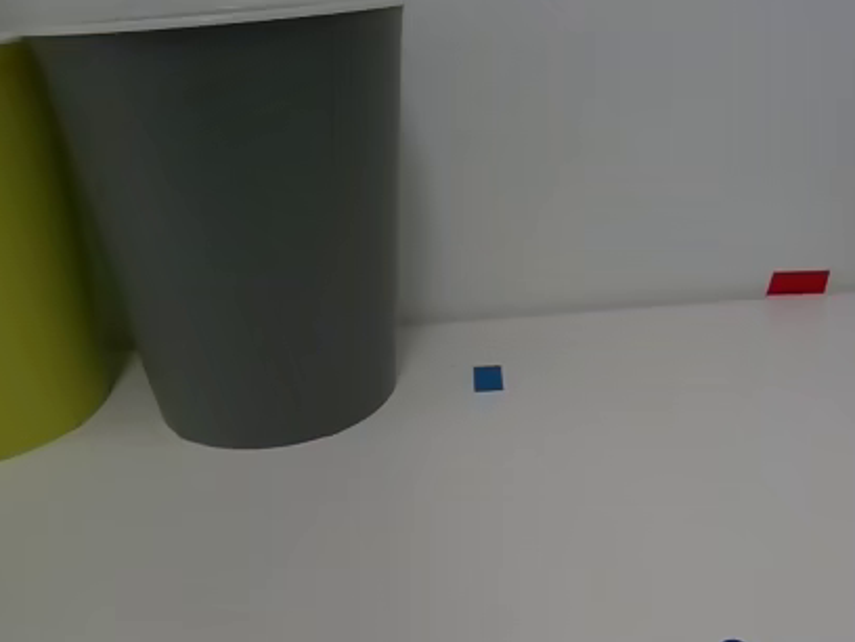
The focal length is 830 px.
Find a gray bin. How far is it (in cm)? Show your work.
Position in the image: (248, 221)
Edge pixels: (217, 26), (253, 446)
Span in pixels = √((253 − 217)² + (446 − 26)²) = 422 px
Physical span ≈ 23.4 cm
Depth = focal length × physical span / span in pixels = 830 × 23.4 / 422 = 46.0 cm
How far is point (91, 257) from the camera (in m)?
0.601
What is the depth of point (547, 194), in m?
0.605
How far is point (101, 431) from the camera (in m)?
0.559
